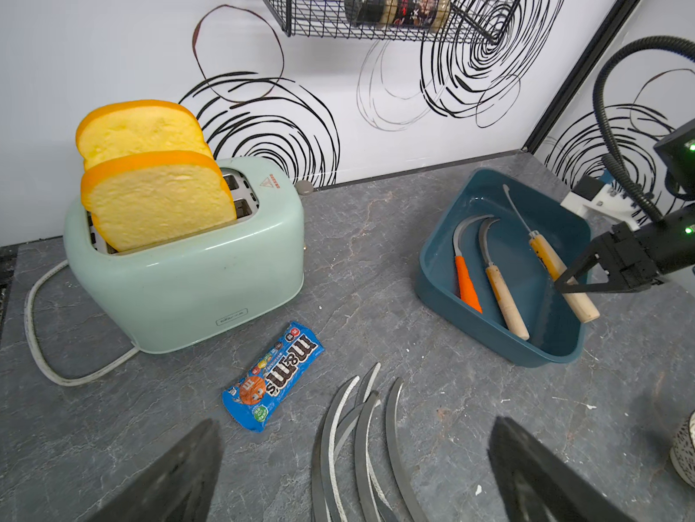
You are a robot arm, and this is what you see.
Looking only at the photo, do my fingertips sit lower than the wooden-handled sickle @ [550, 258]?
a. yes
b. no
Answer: a.
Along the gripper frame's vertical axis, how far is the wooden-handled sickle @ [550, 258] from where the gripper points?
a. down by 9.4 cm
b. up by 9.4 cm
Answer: a.
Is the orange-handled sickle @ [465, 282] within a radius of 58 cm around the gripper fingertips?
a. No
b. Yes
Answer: b.
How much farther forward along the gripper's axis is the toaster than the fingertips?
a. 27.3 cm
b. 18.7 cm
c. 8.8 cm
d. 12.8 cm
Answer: b.
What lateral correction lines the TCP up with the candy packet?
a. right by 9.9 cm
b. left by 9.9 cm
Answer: b.
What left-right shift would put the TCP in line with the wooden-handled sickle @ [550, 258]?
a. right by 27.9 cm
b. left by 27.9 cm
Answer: a.
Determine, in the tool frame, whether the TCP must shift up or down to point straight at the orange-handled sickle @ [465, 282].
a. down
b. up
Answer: a.
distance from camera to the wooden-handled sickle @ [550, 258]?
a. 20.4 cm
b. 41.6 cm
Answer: b.
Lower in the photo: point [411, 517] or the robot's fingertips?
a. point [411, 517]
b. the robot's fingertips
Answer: a.
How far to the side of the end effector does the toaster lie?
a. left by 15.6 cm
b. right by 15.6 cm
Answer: a.
